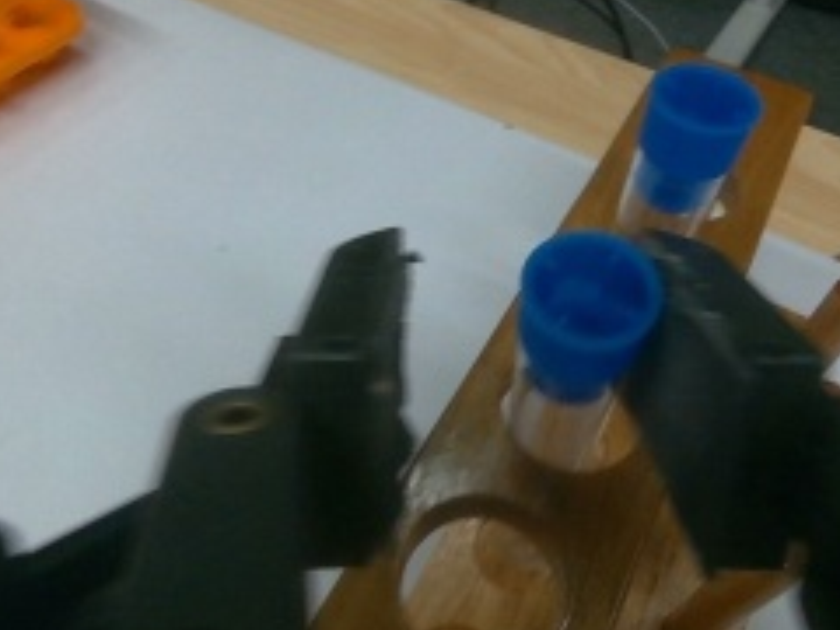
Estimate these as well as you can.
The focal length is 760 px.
**After spinning the image a half circle, would the blue cap at pixel (589, 281) lie right or left of centre?**
left

**Scanning upward from the bottom edge of the image, which of the blue cap at pixel (589, 281) or the blue-capped test tube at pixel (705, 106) do you hit last?**
the blue-capped test tube

**Imagine wiping the image blank with a sideways stroke beginning at the left border. Does the blue-capped test tube vanish ahead of the centre point?**
no

**The blue-capped test tube sits toward which compass direction, east or west, if this photo was taken with the camera level and looking south?**
west

